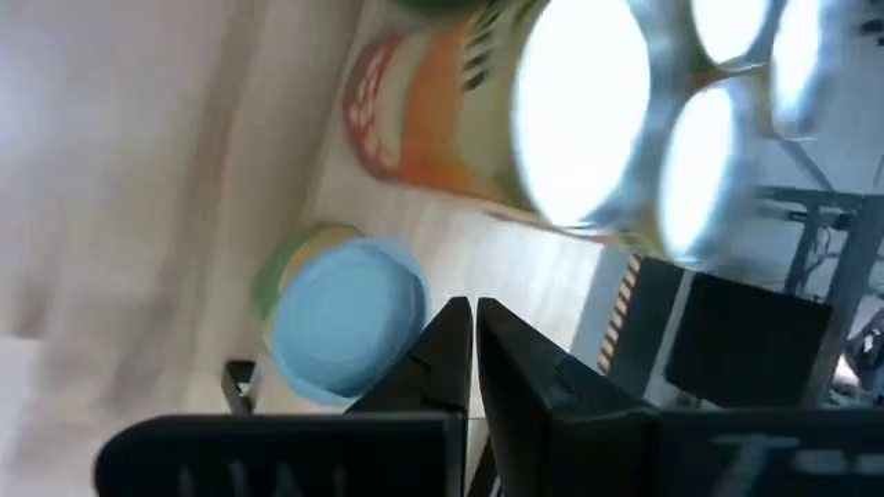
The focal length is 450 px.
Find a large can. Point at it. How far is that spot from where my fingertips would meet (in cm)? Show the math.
Where the fingertips would meet: pixel (482, 325), depth ≈ 10.9 cm
Large can: pixel (511, 108), depth ≈ 10.4 cm
Forward = object depth - fingertip depth = 10.4 - 10.9 = -0.5 cm
Right of the fingertips ≈ 0.6 cm
Down from the fingertips ≈ -5.1 cm
Total distance = √(forward² + right² + down²) = √((-0.5)² + 0.6² + (-5.1)²) = 5.2 cm
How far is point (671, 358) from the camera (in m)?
2.301
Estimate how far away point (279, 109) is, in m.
0.206
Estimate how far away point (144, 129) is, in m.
0.179
